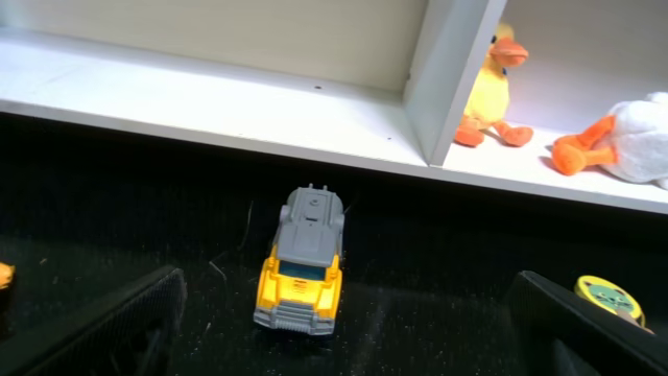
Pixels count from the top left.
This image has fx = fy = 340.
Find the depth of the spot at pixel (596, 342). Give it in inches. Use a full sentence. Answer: From where the picture was taken, the spot at pixel (596, 342) is about 2.6 inches away.
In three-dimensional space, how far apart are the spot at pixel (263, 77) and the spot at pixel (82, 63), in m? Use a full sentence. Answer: A string stretched from the spot at pixel (263, 77) to the spot at pixel (82, 63) would measure 0.199 metres.
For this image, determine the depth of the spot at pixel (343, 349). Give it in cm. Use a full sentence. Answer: The spot at pixel (343, 349) lies at roughly 24.6 centimetres from the camera.
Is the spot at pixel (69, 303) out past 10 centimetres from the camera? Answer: yes
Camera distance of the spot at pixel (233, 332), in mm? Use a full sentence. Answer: The spot at pixel (233, 332) is at a depth of 244 millimetres.
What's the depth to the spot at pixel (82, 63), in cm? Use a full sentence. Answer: Relative to the camera, the spot at pixel (82, 63) sits at a depth of 37.4 centimetres.
